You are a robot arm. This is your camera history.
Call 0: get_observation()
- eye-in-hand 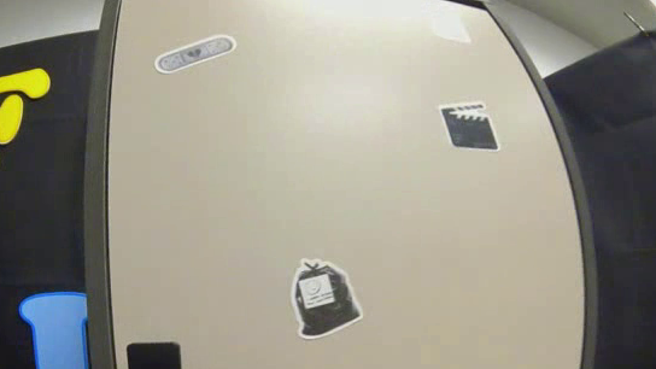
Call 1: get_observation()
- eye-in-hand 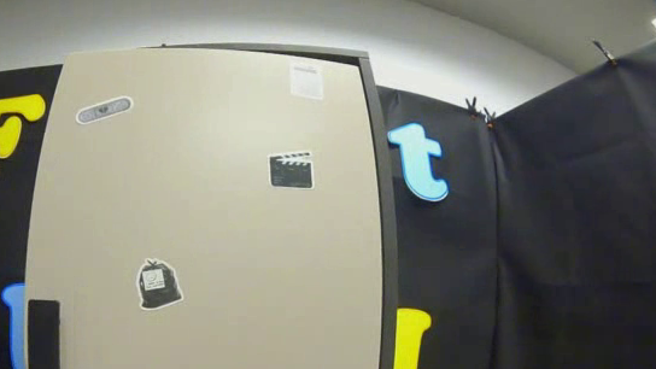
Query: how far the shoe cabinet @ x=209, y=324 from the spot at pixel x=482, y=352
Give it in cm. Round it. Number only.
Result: 100
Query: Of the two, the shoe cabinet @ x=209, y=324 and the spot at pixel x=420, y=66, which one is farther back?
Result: spot at pixel x=420, y=66
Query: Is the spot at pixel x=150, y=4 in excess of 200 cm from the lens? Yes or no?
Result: No.
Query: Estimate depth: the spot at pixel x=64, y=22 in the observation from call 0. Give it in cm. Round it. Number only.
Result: 79
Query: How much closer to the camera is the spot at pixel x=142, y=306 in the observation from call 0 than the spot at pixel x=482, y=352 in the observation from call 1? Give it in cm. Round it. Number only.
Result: 80
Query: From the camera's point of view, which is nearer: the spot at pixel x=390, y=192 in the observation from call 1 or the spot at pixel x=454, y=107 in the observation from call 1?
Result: spot at pixel x=390, y=192 in the observation from call 1
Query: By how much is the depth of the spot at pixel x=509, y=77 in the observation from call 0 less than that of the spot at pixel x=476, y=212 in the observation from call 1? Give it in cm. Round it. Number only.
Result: 84
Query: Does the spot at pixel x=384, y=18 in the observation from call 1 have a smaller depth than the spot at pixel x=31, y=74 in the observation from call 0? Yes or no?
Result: No.
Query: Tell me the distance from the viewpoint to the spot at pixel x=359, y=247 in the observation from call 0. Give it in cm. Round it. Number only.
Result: 25
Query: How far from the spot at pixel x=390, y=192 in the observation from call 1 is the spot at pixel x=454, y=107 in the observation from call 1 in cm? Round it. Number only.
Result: 106
